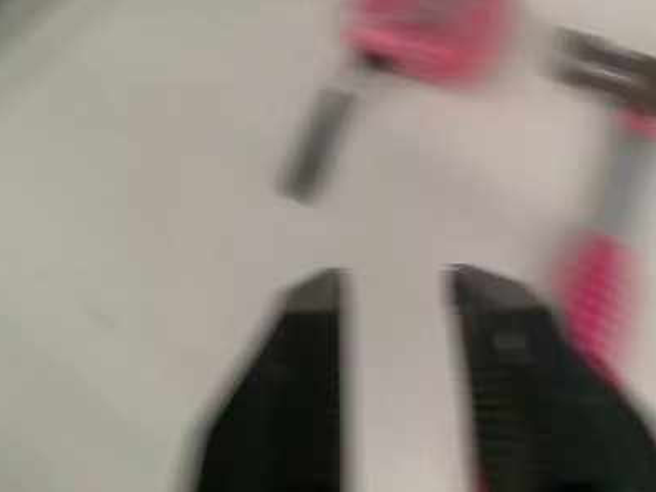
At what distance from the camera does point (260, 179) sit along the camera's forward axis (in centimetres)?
23.1

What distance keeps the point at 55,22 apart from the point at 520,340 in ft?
0.792

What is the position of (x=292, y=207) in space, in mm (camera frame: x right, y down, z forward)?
(-12, -13, 225)

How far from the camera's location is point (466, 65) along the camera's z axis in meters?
0.233

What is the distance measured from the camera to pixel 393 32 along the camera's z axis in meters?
0.241

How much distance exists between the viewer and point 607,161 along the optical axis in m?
0.232

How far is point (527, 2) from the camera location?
25.9 centimetres

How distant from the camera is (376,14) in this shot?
0.245 m

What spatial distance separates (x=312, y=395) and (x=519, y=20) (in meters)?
0.227

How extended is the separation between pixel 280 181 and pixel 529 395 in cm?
17.2

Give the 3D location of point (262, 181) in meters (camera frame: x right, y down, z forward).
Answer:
(-0.023, -0.023, 0.231)

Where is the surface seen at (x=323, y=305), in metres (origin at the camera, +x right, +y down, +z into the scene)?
(-0.001, 0.008, 0.084)

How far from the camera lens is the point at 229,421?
68 millimetres

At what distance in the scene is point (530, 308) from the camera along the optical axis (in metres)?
0.081

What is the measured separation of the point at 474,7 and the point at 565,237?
93 millimetres

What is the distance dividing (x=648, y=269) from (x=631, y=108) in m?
0.058

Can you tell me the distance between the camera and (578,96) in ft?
0.791

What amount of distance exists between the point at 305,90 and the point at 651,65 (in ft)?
0.427
